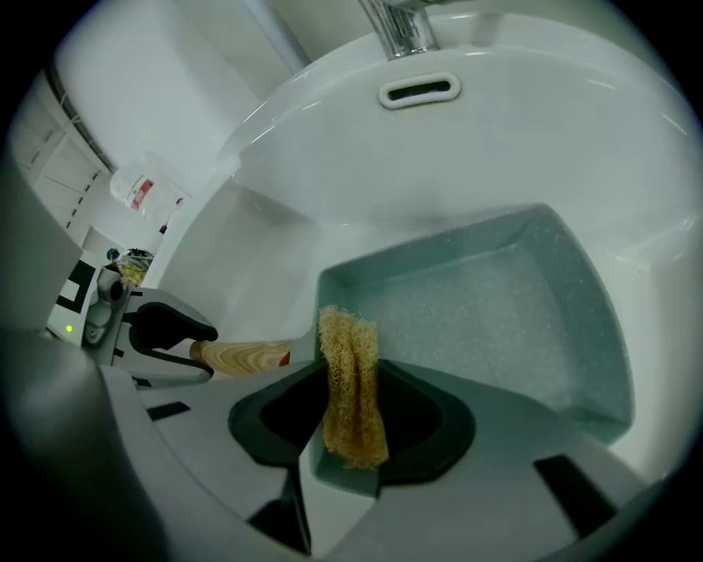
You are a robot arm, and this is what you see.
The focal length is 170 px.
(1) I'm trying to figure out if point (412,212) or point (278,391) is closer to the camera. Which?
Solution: point (278,391)
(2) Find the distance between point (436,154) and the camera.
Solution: 9.5 centimetres
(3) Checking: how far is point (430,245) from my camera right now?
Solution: 11.5 centimetres
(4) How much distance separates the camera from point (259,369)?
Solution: 11.6 centimetres
